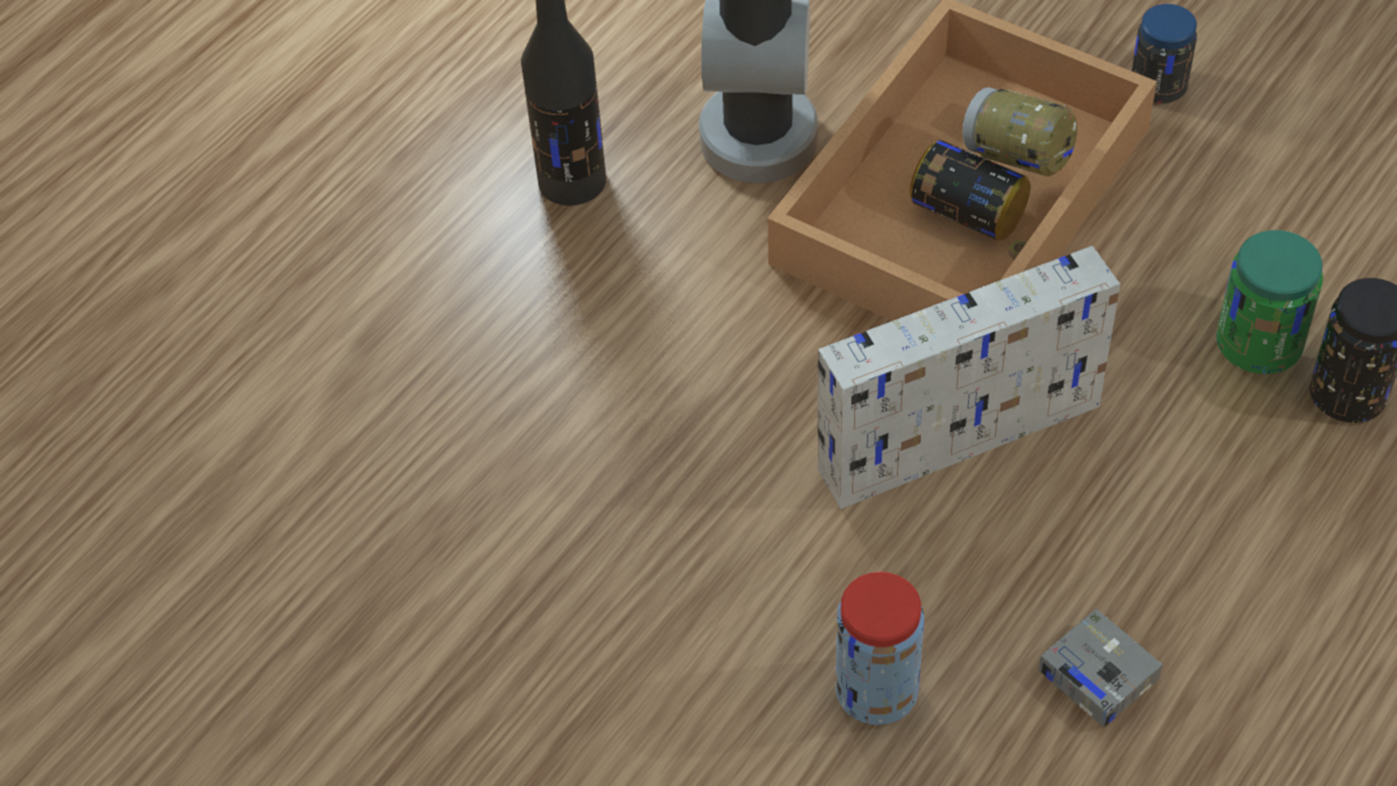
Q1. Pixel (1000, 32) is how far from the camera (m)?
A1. Around 2.54 m.

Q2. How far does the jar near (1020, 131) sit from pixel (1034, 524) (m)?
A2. Around 0.42 m.

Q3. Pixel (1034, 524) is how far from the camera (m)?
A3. Around 2.24 m.

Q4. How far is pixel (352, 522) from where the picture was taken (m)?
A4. Around 2.27 m.

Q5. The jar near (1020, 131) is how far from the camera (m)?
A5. Around 2.38 m.

